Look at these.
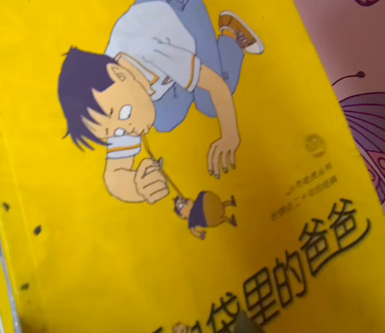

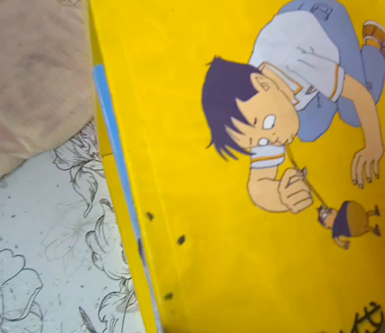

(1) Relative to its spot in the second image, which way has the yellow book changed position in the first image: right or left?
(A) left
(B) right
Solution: (A) left
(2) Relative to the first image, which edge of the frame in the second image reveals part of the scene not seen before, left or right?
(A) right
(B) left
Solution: (B) left
